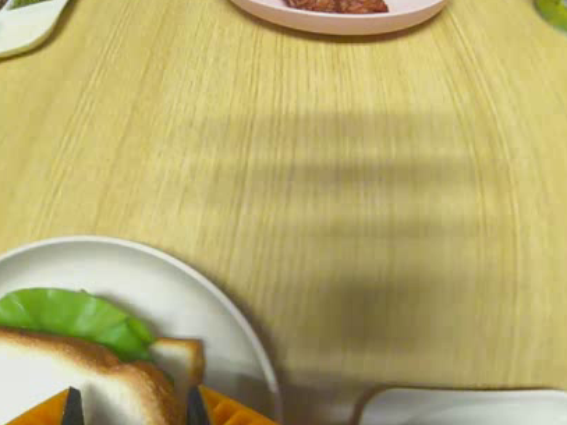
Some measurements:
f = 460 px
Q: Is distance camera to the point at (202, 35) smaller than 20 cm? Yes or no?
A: no
